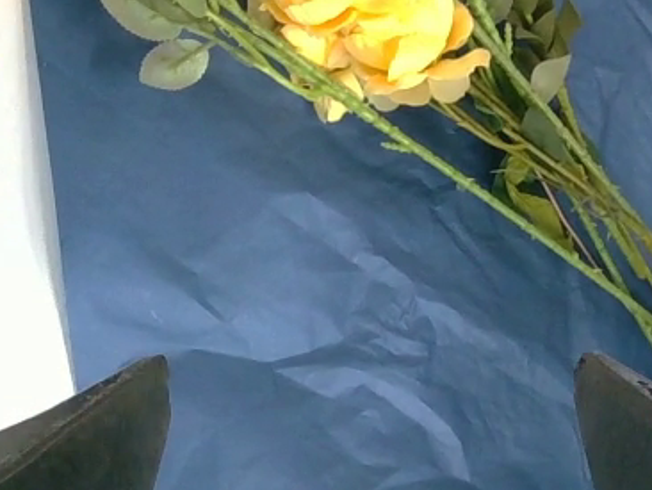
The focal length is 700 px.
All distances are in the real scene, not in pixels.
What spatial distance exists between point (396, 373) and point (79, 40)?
202mm

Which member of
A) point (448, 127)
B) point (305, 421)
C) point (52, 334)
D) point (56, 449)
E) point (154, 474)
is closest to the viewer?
point (56, 449)

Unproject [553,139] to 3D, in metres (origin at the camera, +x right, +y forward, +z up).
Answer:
(0.115, 0.336, 0.053)

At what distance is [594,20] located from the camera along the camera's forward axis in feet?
1.290

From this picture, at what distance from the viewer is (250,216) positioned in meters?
0.308

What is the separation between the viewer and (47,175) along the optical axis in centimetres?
27.9

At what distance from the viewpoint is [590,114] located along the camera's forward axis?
0.388m

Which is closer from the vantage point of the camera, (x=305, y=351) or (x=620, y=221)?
(x=305, y=351)

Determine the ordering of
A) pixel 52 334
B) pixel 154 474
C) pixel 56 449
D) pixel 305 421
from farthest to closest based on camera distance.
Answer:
pixel 305 421
pixel 52 334
pixel 154 474
pixel 56 449

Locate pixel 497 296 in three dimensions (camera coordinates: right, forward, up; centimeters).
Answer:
(9.2, 35.4, -2.7)

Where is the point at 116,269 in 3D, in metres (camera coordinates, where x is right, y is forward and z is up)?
(-0.085, 0.286, -0.010)

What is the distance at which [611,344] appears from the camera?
0.387m

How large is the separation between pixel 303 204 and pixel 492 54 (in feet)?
0.368

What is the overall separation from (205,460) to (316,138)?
0.153 metres

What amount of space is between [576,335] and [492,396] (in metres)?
0.067

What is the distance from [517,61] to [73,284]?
234 millimetres

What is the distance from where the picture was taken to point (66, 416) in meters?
0.105

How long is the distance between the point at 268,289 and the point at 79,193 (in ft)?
0.288

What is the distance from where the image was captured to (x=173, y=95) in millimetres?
298

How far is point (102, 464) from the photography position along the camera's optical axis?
0.111 meters

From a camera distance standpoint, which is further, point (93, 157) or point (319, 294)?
point (319, 294)

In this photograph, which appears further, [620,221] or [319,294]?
[620,221]

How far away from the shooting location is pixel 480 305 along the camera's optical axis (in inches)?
13.73
